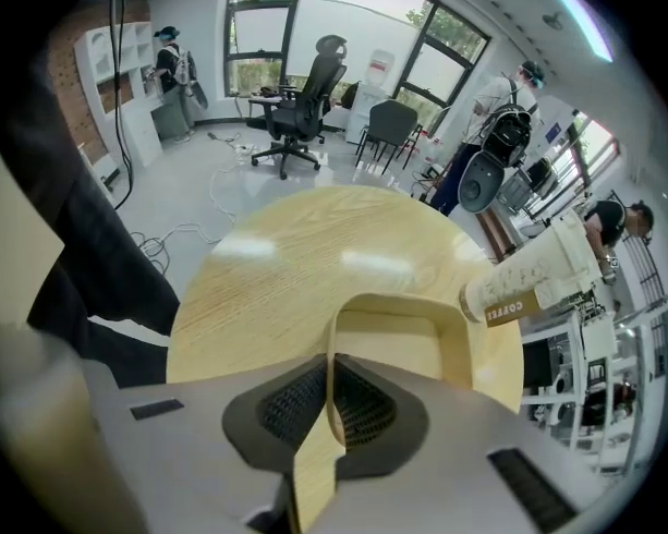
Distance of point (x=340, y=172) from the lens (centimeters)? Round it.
163 centimeters from the camera.
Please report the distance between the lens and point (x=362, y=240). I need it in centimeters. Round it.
22 centimeters, roughly.
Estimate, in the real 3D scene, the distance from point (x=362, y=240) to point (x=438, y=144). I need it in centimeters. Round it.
approx 285 centimeters
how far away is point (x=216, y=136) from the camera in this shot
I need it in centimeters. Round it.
Its depth is about 161 centimeters.
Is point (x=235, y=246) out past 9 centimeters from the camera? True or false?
true
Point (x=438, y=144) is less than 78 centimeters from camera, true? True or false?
false
